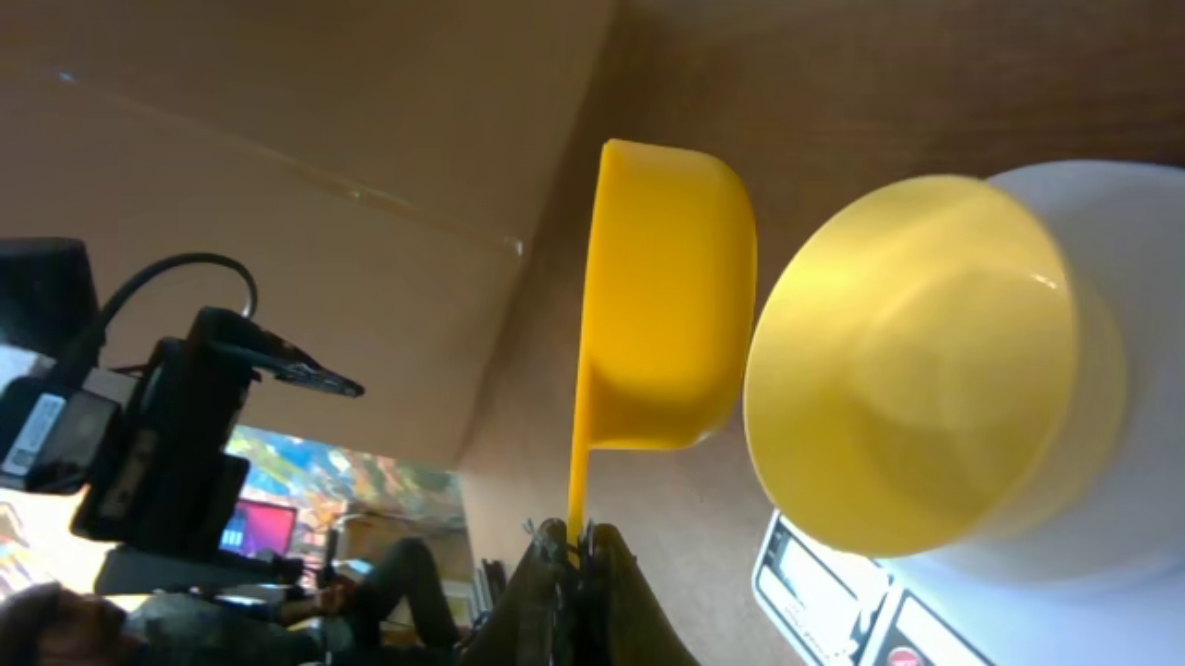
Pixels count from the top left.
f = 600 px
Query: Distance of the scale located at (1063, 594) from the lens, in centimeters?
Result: 17.5 cm
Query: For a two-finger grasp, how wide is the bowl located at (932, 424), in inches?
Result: 4.5 in
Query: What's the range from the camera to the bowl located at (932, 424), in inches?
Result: 8.3 in
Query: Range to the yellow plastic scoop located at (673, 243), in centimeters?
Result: 11.1 cm
